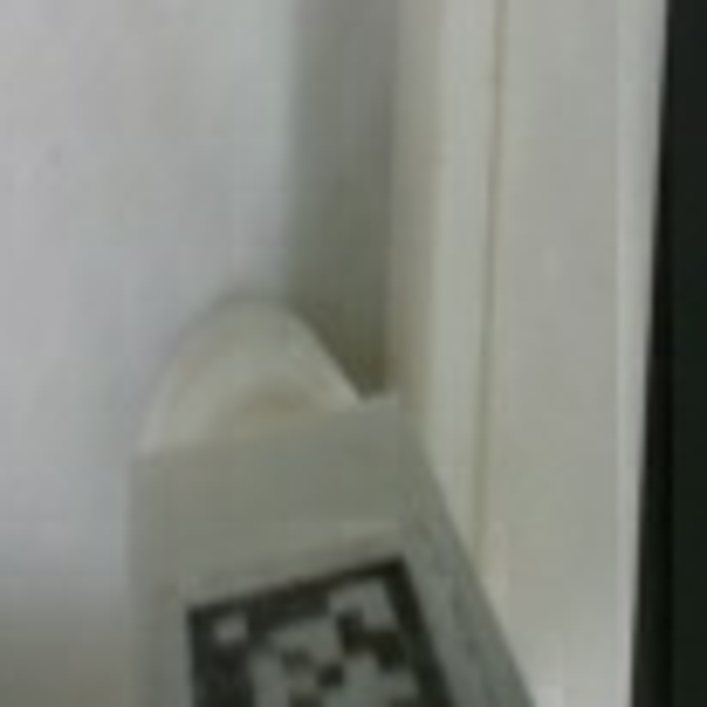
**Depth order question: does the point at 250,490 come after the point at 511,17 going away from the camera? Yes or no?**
no

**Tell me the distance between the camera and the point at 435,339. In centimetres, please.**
13.3 cm

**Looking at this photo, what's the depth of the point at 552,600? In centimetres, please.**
13.7 cm

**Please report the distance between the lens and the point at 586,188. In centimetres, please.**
13.4 cm

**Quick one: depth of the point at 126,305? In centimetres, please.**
15.0 cm

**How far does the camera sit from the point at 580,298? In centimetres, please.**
13.5 cm

